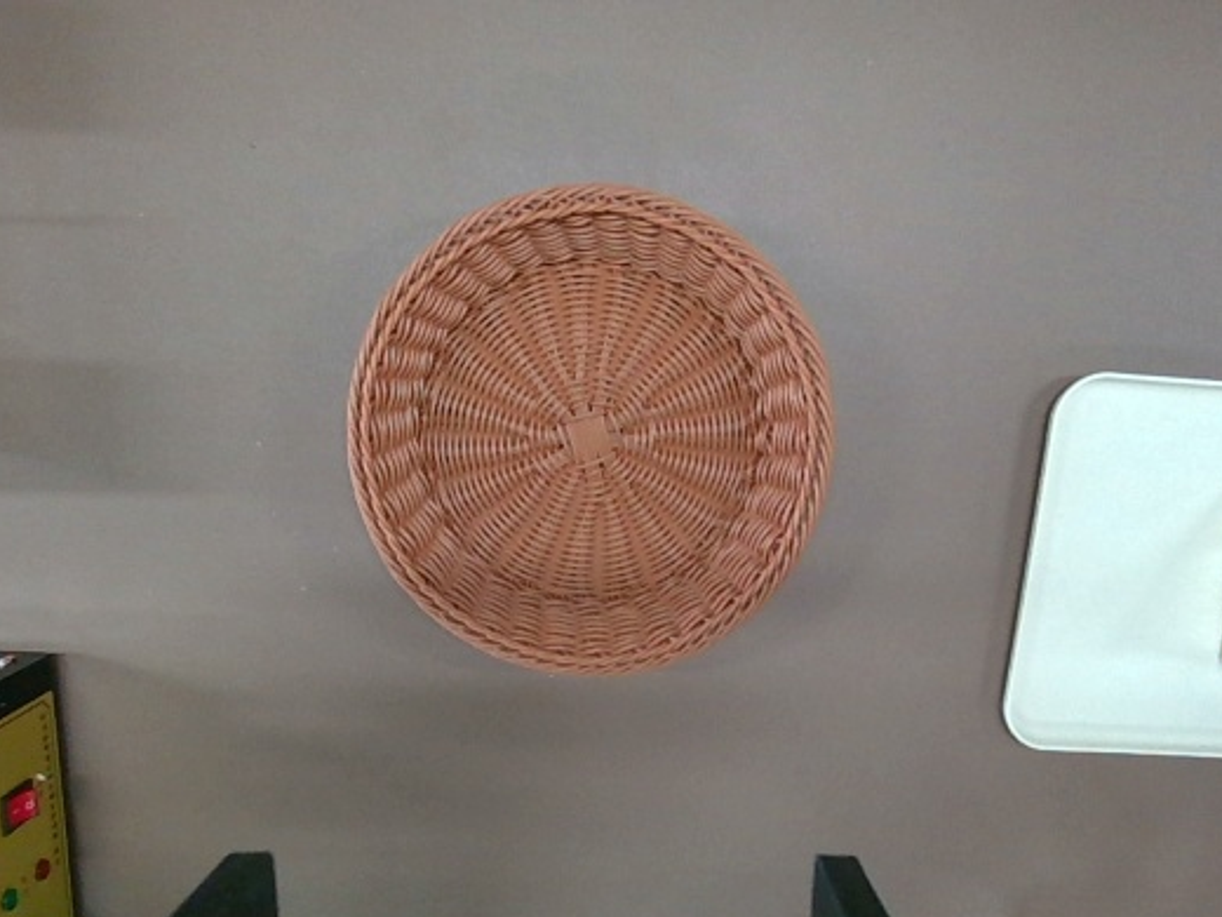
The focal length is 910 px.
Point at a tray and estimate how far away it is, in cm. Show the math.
Position in the image: (1131, 588)
Edges: (1183, 754), (1197, 380)
Span in pixels = sqrt((1197 - 1183)^2 + (754 - 380)^2) = 374 px
True span: about 26.9 cm
Distance = focal length * true span / span in pixels = 910 * 26.9 / 374 = 65.5 cm
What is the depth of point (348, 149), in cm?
56.2
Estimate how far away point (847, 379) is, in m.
0.602
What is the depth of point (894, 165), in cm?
57.5
